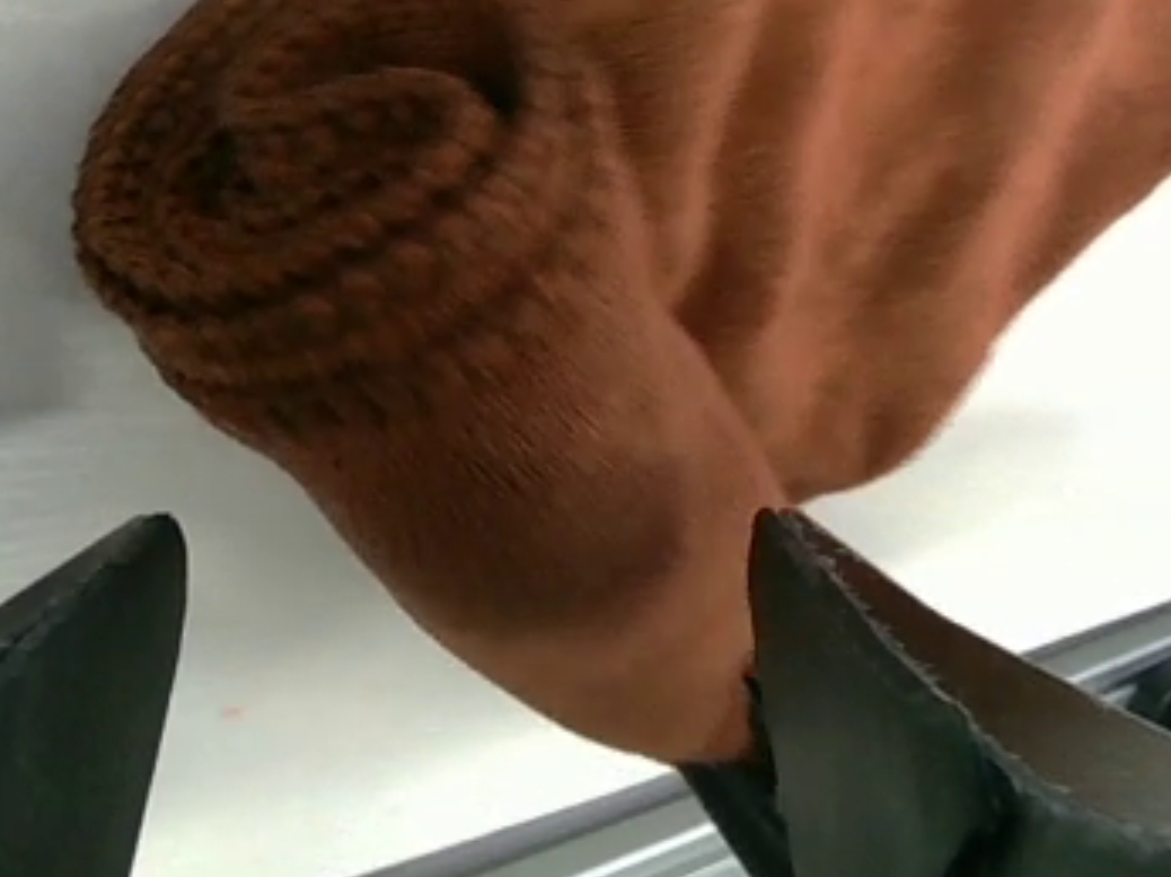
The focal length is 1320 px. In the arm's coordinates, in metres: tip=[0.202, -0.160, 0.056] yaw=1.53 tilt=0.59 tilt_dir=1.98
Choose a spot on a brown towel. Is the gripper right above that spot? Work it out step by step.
Brown towel: at (614, 170)
Going straight down, the gripper lands at: (470, 526)
Error right in the image ≈ 0.024 m
Error up in the image ≈ 0.035 m
Image right, in the arm's axes = (cos(yaw), sin(yaw)) = (cos(1.53), sin(1.53)) = (0.041, 0.999)
Image up, in the arm's axes = (-sin(yaw), cos(yaw)) = (-0.999, 0.041)
Move = error right × image right + error up × image up = 0.024 × (0.041, 0.999) + 0.035 × (-0.999, 0.041) = (-0.034, 0.025) m
Goal = tip + move = (0.202, -0.160) + (-0.034, 0.025) = (0.168, -0.135) m
Length of the move = √((-0.034)² + 0.025²) = 0.042 m
Lined up (within 0.02 m)? 0.042 ≥ 0.02, so no
